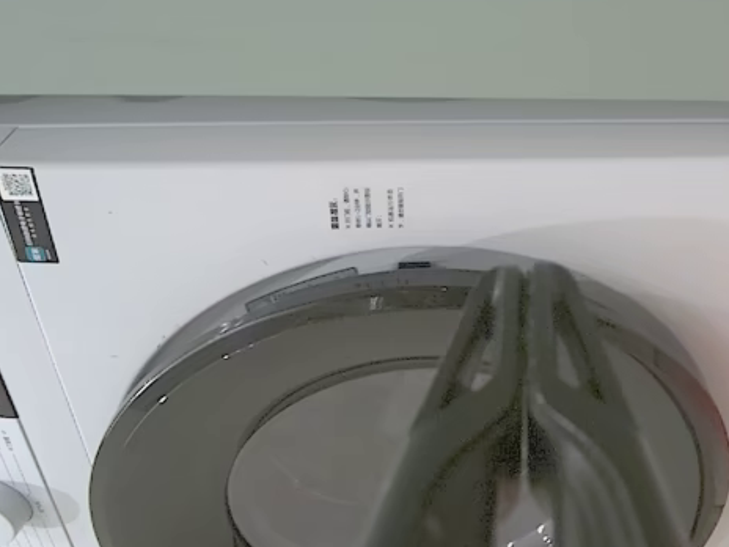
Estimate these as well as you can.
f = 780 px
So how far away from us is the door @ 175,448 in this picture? 59.7 centimetres
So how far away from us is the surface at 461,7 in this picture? 44.5 centimetres
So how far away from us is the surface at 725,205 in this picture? 49.5 centimetres
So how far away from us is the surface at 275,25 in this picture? 45.9 centimetres
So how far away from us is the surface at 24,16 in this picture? 46.5 centimetres
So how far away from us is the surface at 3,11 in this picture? 46.4 centimetres
